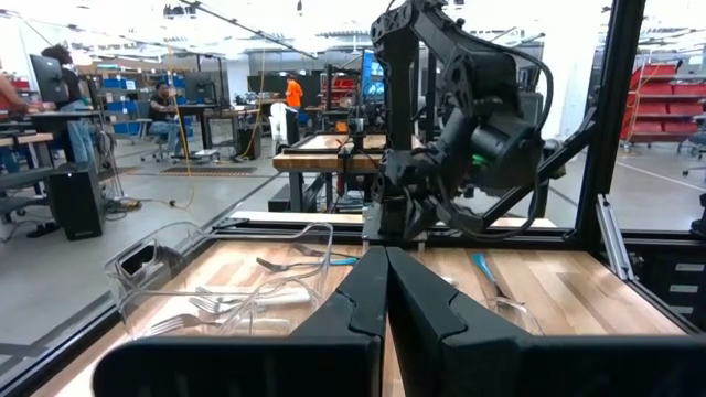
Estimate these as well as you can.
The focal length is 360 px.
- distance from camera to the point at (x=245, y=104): 5.2 m.
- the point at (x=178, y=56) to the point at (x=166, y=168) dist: 1.6 m.
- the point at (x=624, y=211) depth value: 3.3 m.
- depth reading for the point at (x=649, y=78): 4.8 m.
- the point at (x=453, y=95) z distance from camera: 0.4 m.
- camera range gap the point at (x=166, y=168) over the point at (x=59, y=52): 1.7 m.
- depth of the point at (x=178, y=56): 5.0 m.
